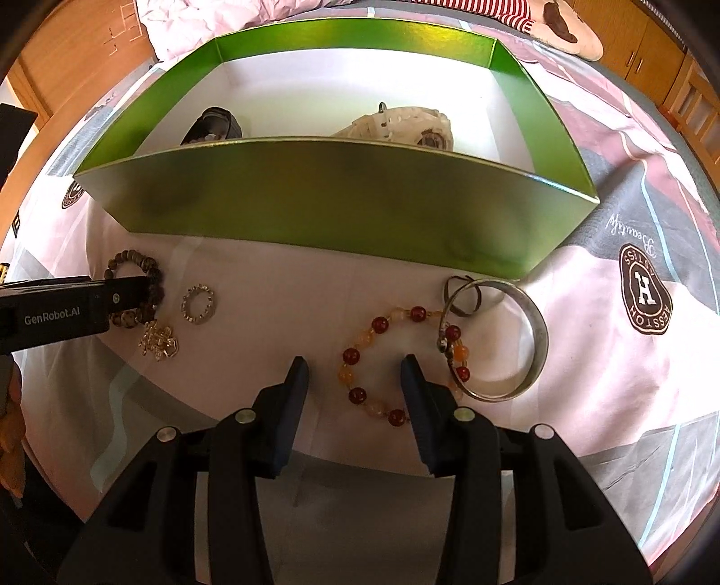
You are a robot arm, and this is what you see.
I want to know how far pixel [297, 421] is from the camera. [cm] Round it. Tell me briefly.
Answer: Close to 9 centimetres.
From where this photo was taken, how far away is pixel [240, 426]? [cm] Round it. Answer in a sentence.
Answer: It's roughly 7 centimetres from the lens.
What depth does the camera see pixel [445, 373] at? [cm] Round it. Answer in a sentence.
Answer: That's 12 centimetres.
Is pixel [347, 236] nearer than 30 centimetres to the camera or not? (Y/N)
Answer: Y
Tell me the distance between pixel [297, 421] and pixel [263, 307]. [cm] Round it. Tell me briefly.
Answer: Approximately 6 centimetres.
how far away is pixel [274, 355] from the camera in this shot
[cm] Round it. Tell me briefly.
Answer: 13 centimetres or so.
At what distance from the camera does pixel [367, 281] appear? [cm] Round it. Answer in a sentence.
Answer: It's roughly 14 centimetres from the lens.
